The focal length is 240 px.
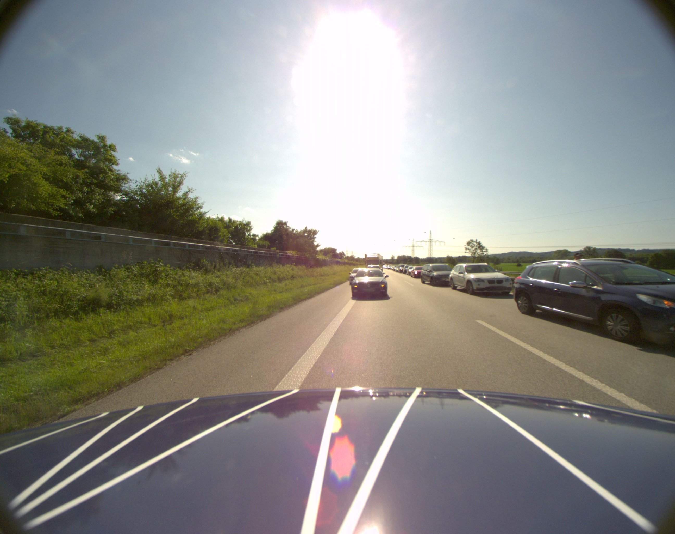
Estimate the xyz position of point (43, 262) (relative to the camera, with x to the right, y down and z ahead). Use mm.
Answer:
(-7831, -187, 6291)

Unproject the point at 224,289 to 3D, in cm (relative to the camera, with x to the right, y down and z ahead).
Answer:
(-552, 93, 1140)

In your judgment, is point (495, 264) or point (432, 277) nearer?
point (432, 277)

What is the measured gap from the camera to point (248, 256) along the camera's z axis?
53.6 ft

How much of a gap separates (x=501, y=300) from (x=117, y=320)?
13670 millimetres

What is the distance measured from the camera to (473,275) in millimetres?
12016

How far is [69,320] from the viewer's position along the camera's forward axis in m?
5.60

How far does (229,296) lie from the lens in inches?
431

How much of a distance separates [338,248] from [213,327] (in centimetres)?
5394

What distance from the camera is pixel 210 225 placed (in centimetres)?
1394

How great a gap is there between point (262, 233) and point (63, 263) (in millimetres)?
21483

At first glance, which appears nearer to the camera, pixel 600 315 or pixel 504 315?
pixel 600 315

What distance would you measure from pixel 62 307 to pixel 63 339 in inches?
44.8

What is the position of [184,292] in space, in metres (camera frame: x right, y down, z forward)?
(-5.99, 0.90, 9.23)

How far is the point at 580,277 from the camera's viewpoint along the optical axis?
535cm

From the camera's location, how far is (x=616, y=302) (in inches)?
172

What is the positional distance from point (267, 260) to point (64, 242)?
12889 mm

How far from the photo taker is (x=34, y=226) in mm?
6129

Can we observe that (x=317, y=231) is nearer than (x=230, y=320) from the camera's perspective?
No

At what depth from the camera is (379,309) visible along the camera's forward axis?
30.0 ft

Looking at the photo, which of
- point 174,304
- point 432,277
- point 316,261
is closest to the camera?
point 174,304

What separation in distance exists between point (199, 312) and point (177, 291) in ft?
4.31

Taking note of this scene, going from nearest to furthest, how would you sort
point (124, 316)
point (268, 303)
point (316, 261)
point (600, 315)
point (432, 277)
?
1. point (600, 315)
2. point (124, 316)
3. point (268, 303)
4. point (432, 277)
5. point (316, 261)
